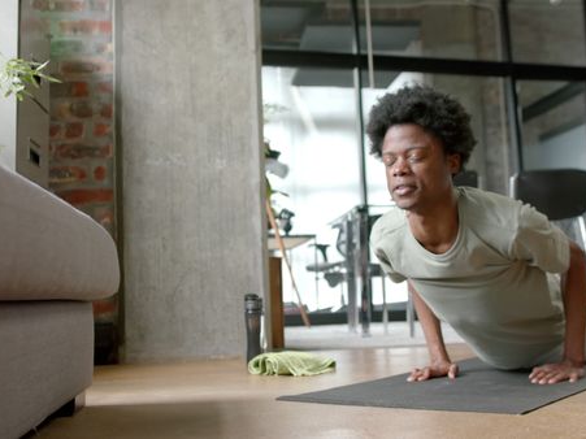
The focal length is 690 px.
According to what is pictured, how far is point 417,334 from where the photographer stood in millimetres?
4465

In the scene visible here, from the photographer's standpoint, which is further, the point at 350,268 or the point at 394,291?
the point at 394,291

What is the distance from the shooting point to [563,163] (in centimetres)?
728

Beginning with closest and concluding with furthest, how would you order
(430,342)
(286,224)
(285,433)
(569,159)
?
(285,433)
(430,342)
(286,224)
(569,159)

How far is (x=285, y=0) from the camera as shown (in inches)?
264

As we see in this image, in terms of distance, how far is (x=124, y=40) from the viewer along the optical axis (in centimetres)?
320

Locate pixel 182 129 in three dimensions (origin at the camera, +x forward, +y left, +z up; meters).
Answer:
(3.20, 0.51, 0.42)

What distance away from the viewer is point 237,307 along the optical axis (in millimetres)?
3112

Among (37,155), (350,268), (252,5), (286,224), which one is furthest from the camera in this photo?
(286,224)

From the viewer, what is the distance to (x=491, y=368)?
2380mm

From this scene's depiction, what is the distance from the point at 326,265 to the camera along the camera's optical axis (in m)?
6.18

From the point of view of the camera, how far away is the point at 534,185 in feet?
14.7

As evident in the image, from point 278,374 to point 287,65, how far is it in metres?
4.49

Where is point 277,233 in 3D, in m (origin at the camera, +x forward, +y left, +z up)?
(4.51, 0.10, -0.09)

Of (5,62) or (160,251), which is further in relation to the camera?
(160,251)

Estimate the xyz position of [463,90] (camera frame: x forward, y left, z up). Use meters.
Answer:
(7.03, -1.73, 1.31)

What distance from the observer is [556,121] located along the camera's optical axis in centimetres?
726

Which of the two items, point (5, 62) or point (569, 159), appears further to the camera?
point (569, 159)

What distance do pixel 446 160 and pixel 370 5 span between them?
17.8 ft

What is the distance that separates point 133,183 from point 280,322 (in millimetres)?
1011

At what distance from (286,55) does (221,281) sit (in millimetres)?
3796

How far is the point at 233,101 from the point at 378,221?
139 centimetres

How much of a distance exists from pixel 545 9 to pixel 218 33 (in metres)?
5.26
